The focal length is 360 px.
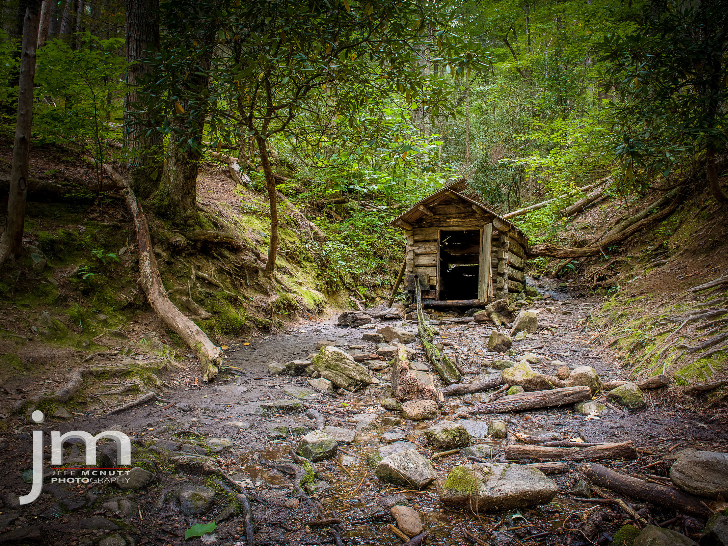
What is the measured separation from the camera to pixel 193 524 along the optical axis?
188 centimetres

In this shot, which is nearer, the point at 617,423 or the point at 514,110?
the point at 617,423

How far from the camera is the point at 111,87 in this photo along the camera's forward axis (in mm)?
4850

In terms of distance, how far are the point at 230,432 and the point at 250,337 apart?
2909 millimetres

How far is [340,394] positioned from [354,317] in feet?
13.0

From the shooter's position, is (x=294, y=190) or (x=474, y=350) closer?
(x=474, y=350)

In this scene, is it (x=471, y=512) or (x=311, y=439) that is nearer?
(x=471, y=512)

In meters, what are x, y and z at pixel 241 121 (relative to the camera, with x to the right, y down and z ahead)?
(-1.44, -1.79, 4.33)

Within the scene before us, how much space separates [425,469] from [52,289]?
4.23m

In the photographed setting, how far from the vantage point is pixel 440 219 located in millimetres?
9011

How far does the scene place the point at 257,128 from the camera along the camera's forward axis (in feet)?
14.6

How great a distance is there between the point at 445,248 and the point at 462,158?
1288 cm

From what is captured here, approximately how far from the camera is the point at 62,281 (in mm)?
4139

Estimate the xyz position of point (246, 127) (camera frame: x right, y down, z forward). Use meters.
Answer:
(-1.44, -1.81, 4.53)

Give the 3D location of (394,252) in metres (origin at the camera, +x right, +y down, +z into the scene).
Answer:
(1.14, -0.75, 13.36)

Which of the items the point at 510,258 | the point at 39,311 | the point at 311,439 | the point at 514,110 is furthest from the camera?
the point at 514,110

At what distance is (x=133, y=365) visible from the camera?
3678mm

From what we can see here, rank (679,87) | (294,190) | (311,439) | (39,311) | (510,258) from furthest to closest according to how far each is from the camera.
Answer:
(294,190) → (510,258) → (679,87) → (39,311) → (311,439)

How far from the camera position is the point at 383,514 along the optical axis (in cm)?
205

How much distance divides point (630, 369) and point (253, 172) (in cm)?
990

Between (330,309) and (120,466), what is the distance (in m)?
7.16

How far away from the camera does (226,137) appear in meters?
4.21

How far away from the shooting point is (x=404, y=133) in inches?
195
